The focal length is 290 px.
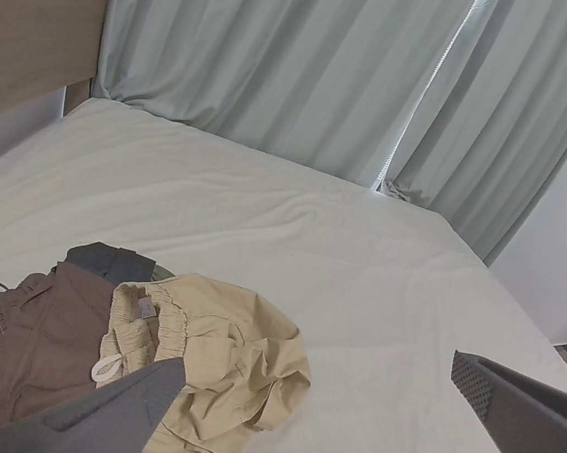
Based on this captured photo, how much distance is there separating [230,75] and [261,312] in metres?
0.986

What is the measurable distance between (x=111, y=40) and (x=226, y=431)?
128.0 cm

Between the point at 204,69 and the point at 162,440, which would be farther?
the point at 204,69

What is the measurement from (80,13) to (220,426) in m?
1.158

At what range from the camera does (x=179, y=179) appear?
31.15 inches

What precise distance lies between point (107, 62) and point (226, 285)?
107.7 centimetres

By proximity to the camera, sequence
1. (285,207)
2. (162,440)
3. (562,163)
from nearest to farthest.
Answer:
(162,440), (285,207), (562,163)

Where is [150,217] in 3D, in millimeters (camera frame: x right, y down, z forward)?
(-298, -20, 617)

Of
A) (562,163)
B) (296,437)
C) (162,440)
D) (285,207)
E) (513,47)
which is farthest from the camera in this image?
(562,163)

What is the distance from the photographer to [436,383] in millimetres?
522

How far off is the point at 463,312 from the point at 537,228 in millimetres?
1572

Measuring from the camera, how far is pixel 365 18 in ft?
3.227

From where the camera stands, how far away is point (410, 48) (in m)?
1.081

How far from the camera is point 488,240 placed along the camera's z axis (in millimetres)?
1819

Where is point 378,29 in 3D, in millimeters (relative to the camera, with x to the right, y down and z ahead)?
(390, -846, 1026)

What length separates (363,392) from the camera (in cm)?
46.1

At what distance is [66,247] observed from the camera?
0.445 metres

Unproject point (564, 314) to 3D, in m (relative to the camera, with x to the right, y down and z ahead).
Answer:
(1.966, 0.657, 1.420)

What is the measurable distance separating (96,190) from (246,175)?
510mm

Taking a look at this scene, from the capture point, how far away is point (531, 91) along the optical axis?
3.990 feet

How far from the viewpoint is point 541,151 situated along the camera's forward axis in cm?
144.0
